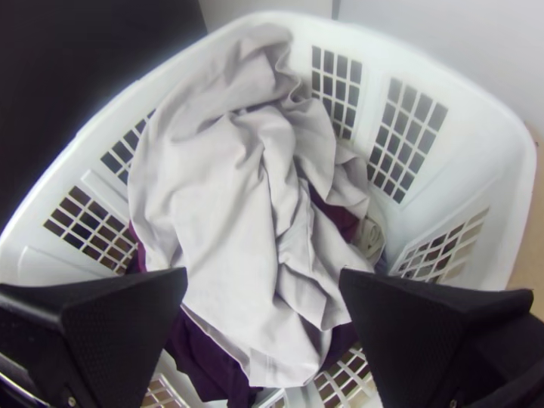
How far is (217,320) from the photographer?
253 mm

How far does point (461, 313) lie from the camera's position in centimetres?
4.2

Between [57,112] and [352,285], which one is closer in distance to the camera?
[352,285]

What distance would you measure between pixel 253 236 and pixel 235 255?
0.027 metres

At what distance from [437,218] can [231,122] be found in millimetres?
301

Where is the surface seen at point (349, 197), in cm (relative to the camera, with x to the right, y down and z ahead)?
(9.8, -0.8, 32.1)

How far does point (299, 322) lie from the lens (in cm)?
23.8

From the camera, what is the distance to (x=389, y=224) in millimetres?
402

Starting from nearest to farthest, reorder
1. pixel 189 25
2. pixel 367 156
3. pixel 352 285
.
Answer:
pixel 352 285, pixel 367 156, pixel 189 25

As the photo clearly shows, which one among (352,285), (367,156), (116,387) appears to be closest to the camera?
(116,387)

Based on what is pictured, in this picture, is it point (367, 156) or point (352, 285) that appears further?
point (367, 156)

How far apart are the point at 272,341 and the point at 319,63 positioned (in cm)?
35.7

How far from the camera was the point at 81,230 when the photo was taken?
0.298 m

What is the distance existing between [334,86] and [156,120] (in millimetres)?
250

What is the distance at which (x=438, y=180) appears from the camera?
289 mm

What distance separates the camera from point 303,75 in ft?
1.195

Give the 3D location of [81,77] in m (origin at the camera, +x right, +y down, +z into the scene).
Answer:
(-0.524, -0.359, 0.520)

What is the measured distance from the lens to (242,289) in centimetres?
24.8

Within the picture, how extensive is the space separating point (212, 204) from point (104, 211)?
0.187 m

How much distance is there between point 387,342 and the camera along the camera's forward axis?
70 millimetres

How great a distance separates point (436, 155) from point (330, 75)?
0.593ft

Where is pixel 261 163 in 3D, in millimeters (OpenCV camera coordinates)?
(-11, -42, 266)

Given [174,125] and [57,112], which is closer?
[174,125]
